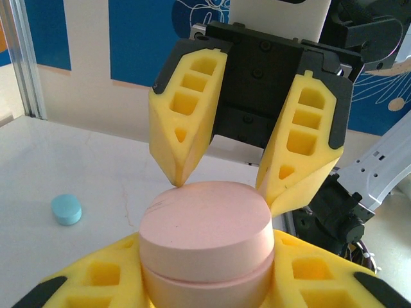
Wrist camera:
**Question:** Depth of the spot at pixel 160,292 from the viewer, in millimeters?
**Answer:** 66 millimeters

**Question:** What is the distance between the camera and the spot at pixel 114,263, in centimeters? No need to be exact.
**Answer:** 7 centimeters

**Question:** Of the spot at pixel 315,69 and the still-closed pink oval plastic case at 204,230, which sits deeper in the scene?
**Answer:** The spot at pixel 315,69

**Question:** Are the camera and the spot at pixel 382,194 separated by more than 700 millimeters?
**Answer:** No

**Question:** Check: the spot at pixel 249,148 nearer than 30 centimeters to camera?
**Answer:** No

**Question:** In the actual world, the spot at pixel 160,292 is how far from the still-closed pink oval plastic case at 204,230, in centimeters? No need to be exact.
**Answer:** 2 centimeters

